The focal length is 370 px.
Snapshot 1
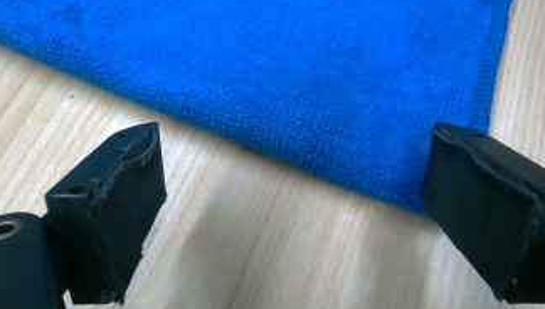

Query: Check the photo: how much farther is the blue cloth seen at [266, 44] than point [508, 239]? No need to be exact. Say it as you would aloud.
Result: Sixty-eight millimetres
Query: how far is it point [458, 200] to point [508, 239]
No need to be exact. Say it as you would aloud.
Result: Fifteen millimetres
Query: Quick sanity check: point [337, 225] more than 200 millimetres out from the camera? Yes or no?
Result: No
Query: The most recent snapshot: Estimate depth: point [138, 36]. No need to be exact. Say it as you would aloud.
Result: One hundred forty-one millimetres
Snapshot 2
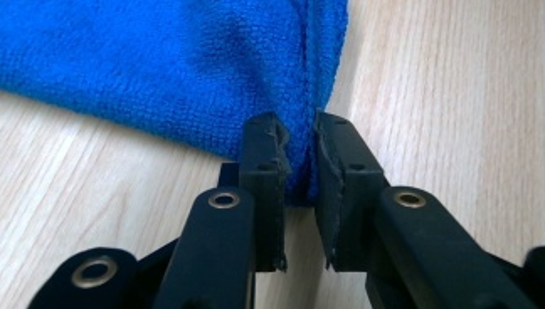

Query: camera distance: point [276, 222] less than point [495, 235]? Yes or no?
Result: Yes
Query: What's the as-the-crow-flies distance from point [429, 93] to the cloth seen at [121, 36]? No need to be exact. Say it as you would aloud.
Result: One hundred one millimetres
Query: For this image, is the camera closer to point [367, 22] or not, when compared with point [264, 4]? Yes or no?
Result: No
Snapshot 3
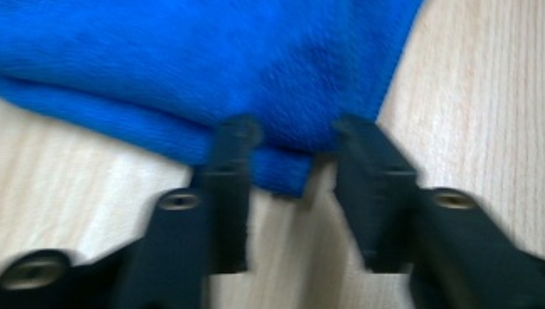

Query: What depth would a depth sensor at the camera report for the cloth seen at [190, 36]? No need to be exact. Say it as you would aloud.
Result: One hundred twenty-one millimetres
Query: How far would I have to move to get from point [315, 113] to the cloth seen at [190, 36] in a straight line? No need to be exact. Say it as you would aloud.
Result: Fifty-one millimetres
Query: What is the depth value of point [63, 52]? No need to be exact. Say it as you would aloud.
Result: One hundred fifteen millimetres
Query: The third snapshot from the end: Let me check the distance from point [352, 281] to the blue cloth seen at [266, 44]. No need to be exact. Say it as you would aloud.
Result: Ninety millimetres
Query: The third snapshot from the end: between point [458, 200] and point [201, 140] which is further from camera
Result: Point [201, 140]
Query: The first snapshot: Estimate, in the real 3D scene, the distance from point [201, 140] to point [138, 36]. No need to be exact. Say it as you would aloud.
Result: Fifty-two millimetres
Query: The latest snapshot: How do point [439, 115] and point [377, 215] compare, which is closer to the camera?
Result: Point [377, 215]
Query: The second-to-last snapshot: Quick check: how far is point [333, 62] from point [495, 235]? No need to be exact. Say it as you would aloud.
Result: Seventy millimetres
